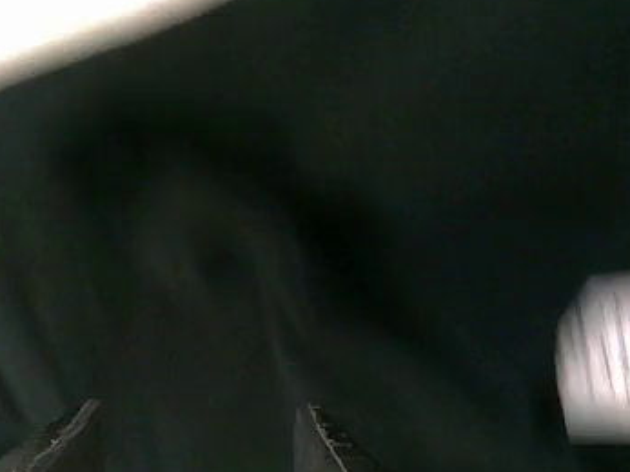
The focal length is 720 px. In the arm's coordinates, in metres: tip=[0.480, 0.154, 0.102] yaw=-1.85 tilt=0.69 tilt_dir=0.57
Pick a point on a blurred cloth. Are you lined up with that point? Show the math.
Blurred cloth: at (354, 138)
Where the gripper would land if lowered vertically: (338, 307)
Error right in the picture ≈ 0.001 m
Error up in the picture ≈ 0.047 m
Picture right, in the arm's axes = (cos(yaw), sin(yaw)) = (cos(-1.85), sin(-1.85)) = (-0.276, -0.961)
Picture up, in the arm's axes = (-sin(yaw), cos(yaw)) = (0.961, -0.276)
Move = error right × picture right + error up × picture up = 0.001 × (-0.276, -0.961) + 0.047 × (0.961, -0.276) = (0.045, -0.014) m
Goal = tip + move = (0.480, 0.154) + (0.045, -0.014) = (0.525, 0.140) m
Length of the move = √(0.045² + (-0.014)²) = 0.047 m
Lined up (within 0.02 m)? 0.047 ≥ 0.02, so no
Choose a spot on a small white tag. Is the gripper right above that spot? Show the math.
Small white tag: at (609, 360)
Where the gripper would land if lowered vertically: (338, 307)
Error right in the picture ≈ 0.070 m
Error up in the picture ≈ -0.002 m
Picture right, in the arm's axes = (cos(yaw), sin(yaw)) = (cos(-1.85), sin(-1.85)) = (-0.276, -0.961)
Picture up, in the arm's axes = (-sin(yaw), cos(yaw)) = (0.961, -0.276)
Move = error right × picture right + error up × picture up = 0.070 × (-0.276, -0.961) + (-0.002) × (0.961, -0.276) = (-0.021, -0.067) m
Goal = tip + move = (0.480, 0.154) + (-0.021, -0.067) = (0.459, 0.087) m
Length of the move = √((-0.021)² + (-0.067)²) = 0.070 m
Lined up (within 0.02 m)? 0.070 ≥ 0.02, so no
